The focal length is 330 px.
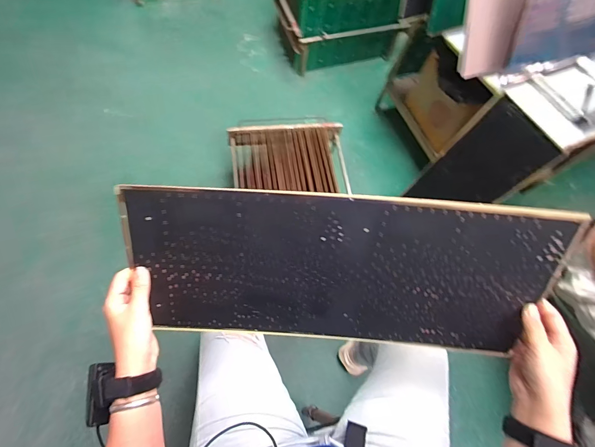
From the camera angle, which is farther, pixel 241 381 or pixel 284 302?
pixel 241 381

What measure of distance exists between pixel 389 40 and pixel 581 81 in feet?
2.662

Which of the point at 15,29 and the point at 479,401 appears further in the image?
the point at 15,29

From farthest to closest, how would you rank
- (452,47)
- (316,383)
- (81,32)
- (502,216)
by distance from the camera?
(81,32)
(316,383)
(452,47)
(502,216)

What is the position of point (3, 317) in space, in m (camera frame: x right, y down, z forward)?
(-1.033, 0.331, 1.066)

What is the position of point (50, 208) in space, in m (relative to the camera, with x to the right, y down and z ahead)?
(-0.969, -0.057, 1.213)

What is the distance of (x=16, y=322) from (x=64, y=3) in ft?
5.214

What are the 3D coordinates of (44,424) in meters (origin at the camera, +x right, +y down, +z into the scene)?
(-0.688, 0.547, 0.837)

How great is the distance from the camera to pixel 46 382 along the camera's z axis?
86.4 centimetres

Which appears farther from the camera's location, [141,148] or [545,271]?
[141,148]

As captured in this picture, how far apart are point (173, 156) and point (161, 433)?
1219 mm

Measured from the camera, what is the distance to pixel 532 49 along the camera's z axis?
995 millimetres

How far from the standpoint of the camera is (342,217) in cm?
41.1

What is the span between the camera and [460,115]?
1083mm

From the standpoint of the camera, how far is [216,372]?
1.907 ft

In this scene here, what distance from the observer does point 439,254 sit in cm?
43.9

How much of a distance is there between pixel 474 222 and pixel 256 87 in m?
1.349

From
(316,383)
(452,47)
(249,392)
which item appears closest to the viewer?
(249,392)

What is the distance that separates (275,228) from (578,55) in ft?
3.489

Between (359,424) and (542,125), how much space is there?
2.825 feet

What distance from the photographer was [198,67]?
158.9 cm

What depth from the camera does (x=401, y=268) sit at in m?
0.447

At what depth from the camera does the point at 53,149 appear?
4.206 ft
